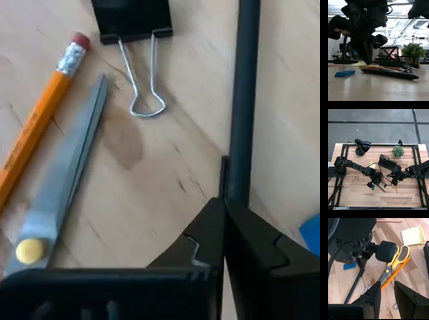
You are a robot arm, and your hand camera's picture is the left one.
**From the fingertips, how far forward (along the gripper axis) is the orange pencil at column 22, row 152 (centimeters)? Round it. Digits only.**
2

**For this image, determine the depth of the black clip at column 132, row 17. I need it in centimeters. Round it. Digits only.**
12

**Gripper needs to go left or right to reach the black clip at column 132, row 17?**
left

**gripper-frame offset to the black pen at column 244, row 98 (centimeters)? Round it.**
1 right; 4 up; 3 forward

